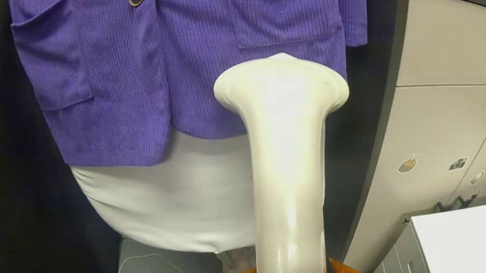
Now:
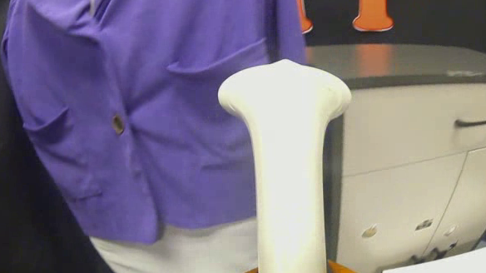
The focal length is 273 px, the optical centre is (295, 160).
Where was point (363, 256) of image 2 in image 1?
[392, 199]
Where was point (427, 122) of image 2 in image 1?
[479, 43]
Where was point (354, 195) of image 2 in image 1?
[401, 115]
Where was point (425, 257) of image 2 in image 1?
[450, 205]
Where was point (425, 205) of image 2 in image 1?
[463, 140]
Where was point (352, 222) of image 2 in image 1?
[392, 150]
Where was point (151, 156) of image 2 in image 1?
[172, 35]
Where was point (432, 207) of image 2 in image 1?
[468, 144]
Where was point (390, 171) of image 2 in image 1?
[441, 91]
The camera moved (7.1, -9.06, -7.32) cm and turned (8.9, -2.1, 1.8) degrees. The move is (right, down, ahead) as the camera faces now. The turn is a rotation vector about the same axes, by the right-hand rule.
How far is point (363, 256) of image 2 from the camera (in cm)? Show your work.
Match in image 1: (392, 199)
Lens distortion: too large to triangulate
Depth ≈ 60.8 cm
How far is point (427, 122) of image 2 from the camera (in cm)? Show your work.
Match in image 1: (479, 43)
Lens distortion: too large to triangulate
Depth ≈ 39.0 cm
